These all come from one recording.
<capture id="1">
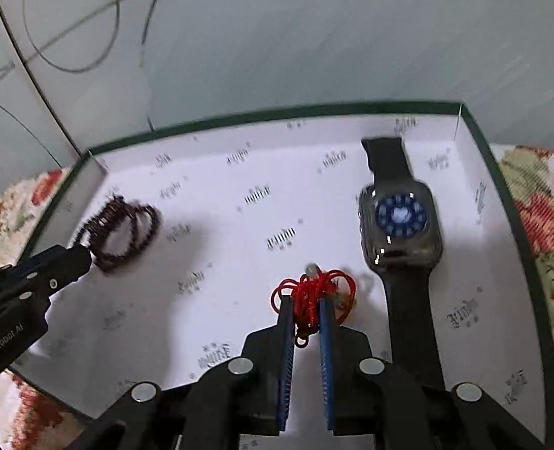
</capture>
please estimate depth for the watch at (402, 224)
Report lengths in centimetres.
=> Roughly 14.1 centimeters.
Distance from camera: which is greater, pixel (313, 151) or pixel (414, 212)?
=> Pixel (313, 151).
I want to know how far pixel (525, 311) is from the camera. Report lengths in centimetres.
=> Roughly 9.9 centimeters.
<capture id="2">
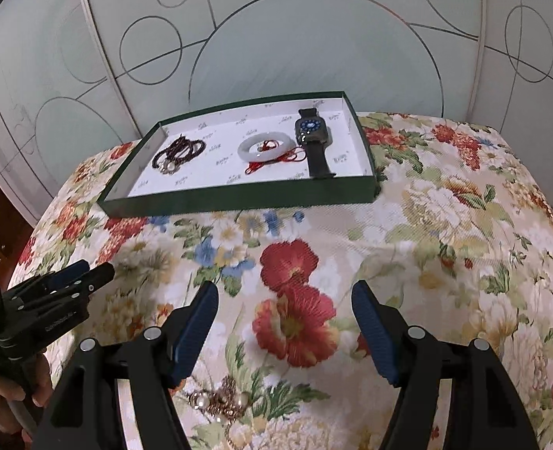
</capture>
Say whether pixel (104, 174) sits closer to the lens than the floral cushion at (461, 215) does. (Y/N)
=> N.
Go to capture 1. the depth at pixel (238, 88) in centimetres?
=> Roughly 25.6 centimeters.
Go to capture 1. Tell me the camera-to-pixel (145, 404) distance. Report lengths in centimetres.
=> Roughly 6.4 centimeters.
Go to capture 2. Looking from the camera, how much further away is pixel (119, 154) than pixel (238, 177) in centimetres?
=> Roughly 13.9 centimeters.
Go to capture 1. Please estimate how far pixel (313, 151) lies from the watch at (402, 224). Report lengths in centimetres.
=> Roughly 10.1 centimeters.
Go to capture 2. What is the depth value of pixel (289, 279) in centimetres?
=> Roughly 18.2 centimeters.
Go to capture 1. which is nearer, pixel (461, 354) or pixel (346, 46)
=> Pixel (461, 354).
